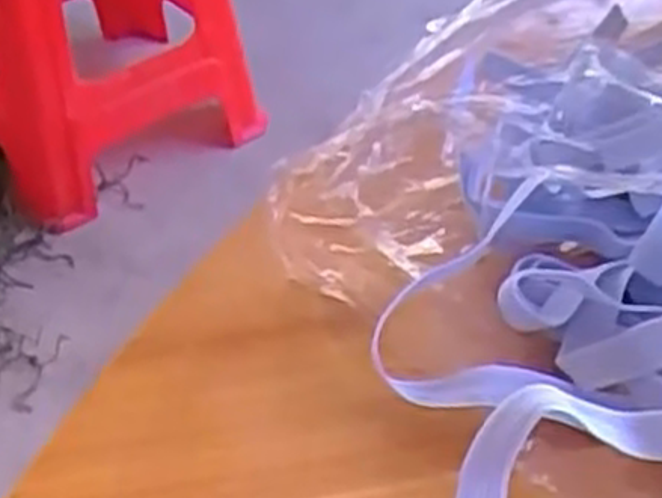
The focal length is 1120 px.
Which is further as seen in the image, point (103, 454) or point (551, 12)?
point (551, 12)

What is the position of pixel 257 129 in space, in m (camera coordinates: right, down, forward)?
(-0.108, -0.175, 1.632)

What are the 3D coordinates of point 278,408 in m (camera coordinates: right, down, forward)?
(-0.015, 0.046, 0.329)

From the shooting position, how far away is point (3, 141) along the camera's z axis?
1.529 meters

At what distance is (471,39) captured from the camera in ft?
1.171

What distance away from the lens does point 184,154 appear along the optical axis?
5.317ft

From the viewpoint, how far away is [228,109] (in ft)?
5.440

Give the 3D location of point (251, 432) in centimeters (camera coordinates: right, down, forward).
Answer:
(-2.3, 5.2, 32.3)

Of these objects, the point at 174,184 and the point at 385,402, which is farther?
the point at 174,184

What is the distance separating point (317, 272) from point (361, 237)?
0.72 inches

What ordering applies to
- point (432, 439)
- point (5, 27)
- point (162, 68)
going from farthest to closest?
point (162, 68)
point (5, 27)
point (432, 439)

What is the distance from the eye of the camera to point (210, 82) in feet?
5.441

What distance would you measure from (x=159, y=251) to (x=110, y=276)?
8.5 centimetres

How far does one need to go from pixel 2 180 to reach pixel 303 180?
49.24 inches

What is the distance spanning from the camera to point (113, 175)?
1588 millimetres

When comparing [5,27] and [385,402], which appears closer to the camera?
[385,402]

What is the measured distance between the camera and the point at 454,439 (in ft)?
1.024

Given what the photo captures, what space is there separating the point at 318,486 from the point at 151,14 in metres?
1.608

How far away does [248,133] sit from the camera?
1.625m

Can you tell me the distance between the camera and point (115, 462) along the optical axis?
317 millimetres

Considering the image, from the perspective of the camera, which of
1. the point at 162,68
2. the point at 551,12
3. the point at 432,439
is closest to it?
the point at 432,439

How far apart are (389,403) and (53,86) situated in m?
1.263

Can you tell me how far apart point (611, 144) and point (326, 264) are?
9.7 cm
